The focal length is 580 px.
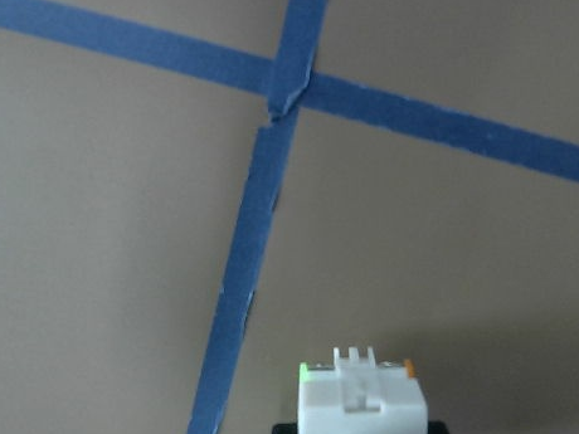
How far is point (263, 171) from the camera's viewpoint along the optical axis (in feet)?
0.55

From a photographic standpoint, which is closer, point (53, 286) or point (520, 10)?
point (520, 10)

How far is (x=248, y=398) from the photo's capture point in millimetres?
179

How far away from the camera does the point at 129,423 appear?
182mm

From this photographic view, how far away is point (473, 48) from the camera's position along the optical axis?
0.518 feet

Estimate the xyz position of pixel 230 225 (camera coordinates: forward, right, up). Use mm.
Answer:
(169, -17, -3)

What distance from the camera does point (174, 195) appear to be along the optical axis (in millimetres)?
169

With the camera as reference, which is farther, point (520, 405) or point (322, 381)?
point (520, 405)

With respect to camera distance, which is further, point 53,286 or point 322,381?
point 53,286

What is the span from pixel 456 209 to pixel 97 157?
0.338 ft

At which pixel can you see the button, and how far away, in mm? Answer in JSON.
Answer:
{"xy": [361, 404], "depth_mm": 139}

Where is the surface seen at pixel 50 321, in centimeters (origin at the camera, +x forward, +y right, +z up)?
(17.8, -7.2, -3.2)

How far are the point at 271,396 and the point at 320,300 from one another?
0.04m

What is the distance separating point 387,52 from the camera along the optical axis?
0.16 meters

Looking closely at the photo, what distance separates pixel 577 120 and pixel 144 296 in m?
0.13

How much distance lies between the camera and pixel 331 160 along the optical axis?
0.540 ft

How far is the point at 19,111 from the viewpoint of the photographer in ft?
0.55
